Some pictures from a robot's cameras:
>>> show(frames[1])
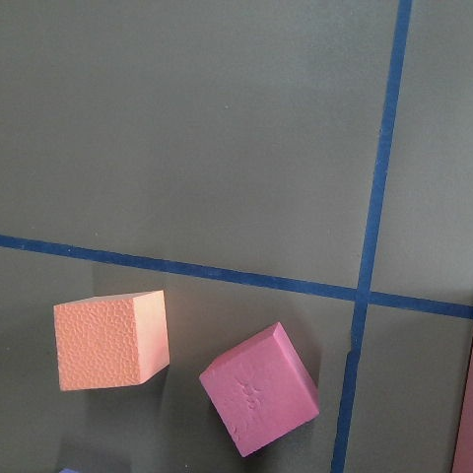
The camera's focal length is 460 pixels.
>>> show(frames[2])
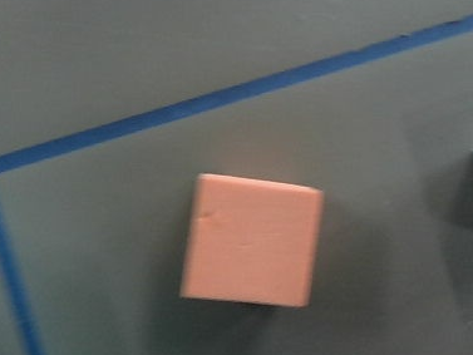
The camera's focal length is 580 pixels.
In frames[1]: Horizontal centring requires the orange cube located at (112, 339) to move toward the right.
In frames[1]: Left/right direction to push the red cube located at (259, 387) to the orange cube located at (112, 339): left.
